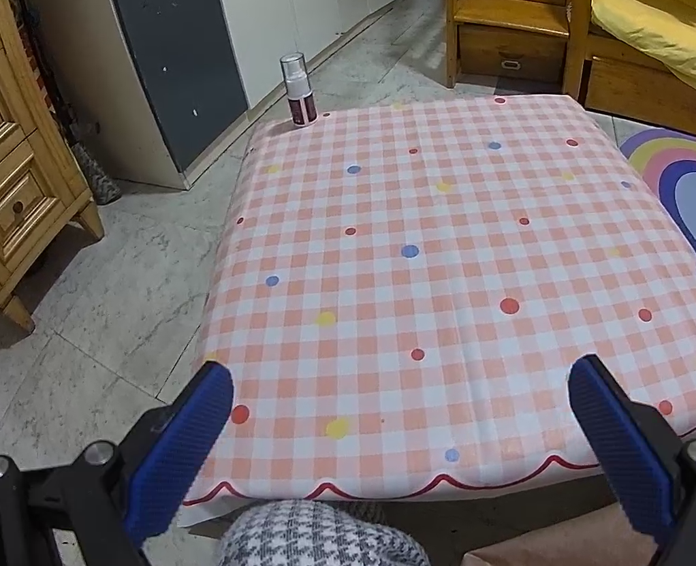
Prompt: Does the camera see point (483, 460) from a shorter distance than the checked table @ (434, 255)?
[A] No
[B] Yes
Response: B

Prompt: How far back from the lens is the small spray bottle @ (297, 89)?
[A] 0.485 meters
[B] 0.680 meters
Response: A

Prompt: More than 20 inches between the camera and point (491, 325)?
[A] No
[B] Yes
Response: A

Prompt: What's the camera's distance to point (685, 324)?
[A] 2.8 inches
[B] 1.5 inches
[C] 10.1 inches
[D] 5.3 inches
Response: C

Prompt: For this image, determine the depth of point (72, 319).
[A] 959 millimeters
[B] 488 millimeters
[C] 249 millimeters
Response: A

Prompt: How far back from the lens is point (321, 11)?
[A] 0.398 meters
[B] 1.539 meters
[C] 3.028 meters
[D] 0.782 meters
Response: B

